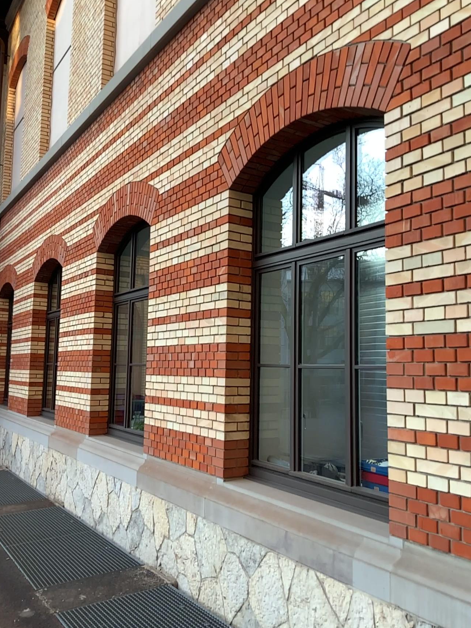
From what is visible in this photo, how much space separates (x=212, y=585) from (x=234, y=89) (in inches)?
155

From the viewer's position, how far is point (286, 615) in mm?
3597

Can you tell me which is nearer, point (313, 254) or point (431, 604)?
point (431, 604)

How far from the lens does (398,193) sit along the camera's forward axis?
3188 mm

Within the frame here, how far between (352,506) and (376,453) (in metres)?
0.39

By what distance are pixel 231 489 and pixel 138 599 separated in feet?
3.53

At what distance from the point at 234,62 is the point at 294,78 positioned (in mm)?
938

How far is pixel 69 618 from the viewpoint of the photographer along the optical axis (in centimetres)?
414

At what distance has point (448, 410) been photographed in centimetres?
283

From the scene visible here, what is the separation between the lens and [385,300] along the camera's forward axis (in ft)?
10.5

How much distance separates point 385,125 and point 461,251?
1.02m

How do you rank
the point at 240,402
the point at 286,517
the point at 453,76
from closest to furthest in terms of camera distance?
1. the point at 453,76
2. the point at 286,517
3. the point at 240,402

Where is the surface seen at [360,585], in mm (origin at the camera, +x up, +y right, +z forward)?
(-1449, 666, 3110)

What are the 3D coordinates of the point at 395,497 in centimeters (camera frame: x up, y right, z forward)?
(-98, 86, 311)

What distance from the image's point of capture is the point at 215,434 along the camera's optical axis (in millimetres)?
4767

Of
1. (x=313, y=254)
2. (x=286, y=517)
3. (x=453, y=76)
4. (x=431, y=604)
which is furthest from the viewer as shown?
(x=313, y=254)

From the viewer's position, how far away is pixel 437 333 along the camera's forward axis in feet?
9.52

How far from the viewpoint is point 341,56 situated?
3.69 m

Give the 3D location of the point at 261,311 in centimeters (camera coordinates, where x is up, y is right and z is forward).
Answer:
(2, 22, 493)

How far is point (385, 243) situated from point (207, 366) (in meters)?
2.14

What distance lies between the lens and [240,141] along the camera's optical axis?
466 cm

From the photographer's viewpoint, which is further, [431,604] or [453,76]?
[453,76]
